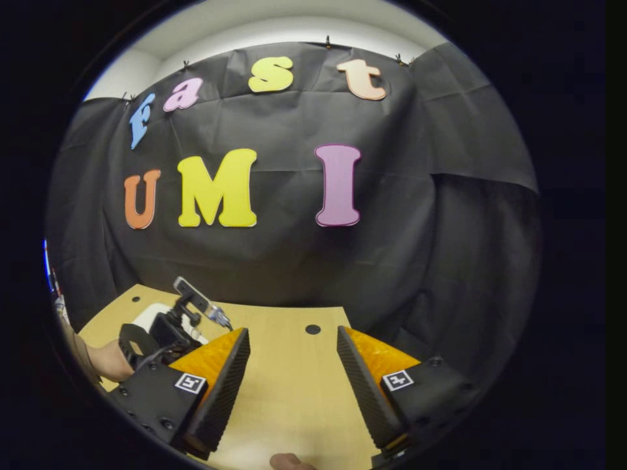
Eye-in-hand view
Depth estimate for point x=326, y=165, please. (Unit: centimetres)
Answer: Approximately 68.8 centimetres.
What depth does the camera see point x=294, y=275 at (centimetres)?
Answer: Approximately 77.8 centimetres.
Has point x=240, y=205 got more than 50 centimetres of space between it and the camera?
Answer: Yep.
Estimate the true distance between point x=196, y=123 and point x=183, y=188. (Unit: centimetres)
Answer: Approximately 31.2 centimetres.
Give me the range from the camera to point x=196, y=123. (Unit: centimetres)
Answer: Approximately 65.1 centimetres.
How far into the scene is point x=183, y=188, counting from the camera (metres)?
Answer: Approximately 0.698 metres.
